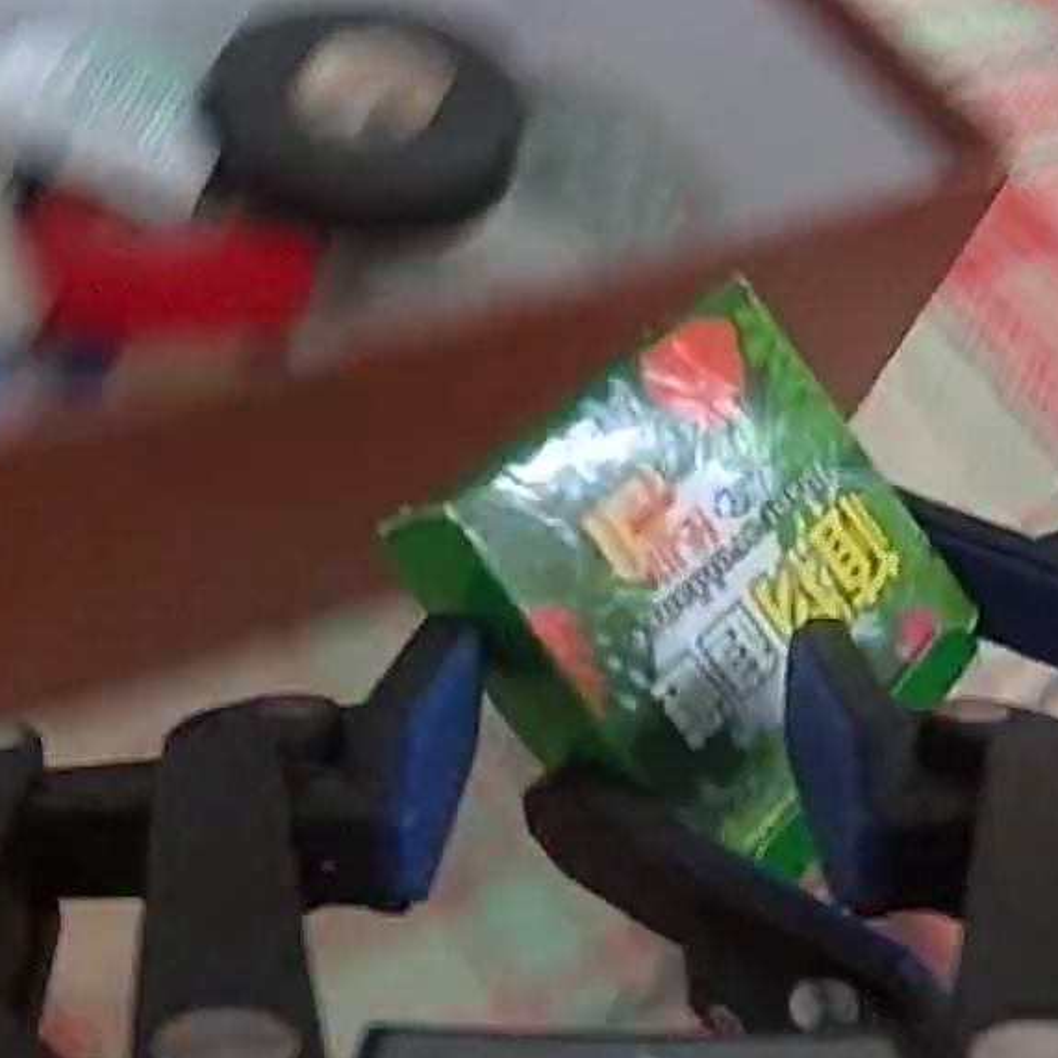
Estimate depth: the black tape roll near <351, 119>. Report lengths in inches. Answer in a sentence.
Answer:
From the lens, the black tape roll near <351, 119> is about 12.2 in away.
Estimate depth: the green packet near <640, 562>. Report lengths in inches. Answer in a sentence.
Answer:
From the lens, the green packet near <640, 562> is about 5.9 in away.
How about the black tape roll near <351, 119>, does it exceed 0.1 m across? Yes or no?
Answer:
no
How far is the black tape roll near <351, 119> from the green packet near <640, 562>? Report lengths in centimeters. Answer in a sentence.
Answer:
Going straight from the black tape roll near <351, 119> to the green packet near <640, 562> covers 18.8 cm.
